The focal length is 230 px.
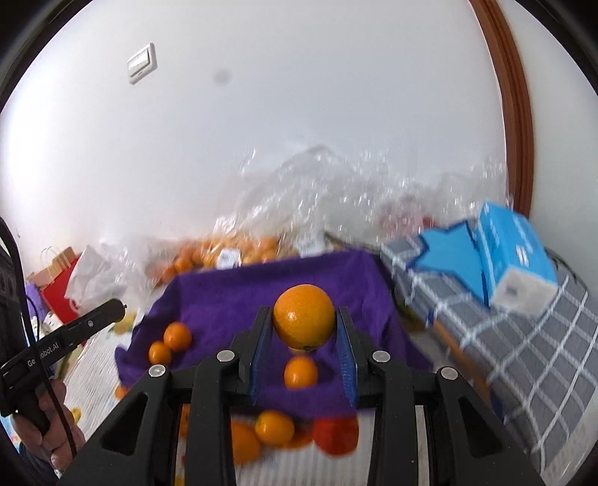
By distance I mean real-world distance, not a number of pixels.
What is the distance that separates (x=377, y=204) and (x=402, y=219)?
55 mm

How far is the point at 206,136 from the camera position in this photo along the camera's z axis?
1.319 ft

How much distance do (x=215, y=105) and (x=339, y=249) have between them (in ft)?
1.224

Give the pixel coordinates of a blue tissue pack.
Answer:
[512,254]

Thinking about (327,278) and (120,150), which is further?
(120,150)

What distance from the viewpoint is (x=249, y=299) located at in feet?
1.087

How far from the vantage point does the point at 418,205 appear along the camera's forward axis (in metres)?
0.368

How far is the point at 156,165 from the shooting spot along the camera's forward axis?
0.437 meters

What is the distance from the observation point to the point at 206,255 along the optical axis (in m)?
0.444

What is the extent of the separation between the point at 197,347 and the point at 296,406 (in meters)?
0.167

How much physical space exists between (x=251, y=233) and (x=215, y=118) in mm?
254

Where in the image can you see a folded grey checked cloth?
[523, 359]

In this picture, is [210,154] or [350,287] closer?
[350,287]

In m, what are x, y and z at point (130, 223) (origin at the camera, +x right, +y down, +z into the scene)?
(-0.501, -0.089, 0.523)

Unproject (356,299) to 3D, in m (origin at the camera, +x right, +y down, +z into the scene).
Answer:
(0.066, 0.057, 0.279)

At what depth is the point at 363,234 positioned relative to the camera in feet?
1.176

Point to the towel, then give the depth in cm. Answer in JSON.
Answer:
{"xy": [215, 317], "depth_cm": 30.9}

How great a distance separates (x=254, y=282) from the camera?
0.352 metres

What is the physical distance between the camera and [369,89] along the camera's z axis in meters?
0.334

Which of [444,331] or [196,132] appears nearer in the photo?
[444,331]
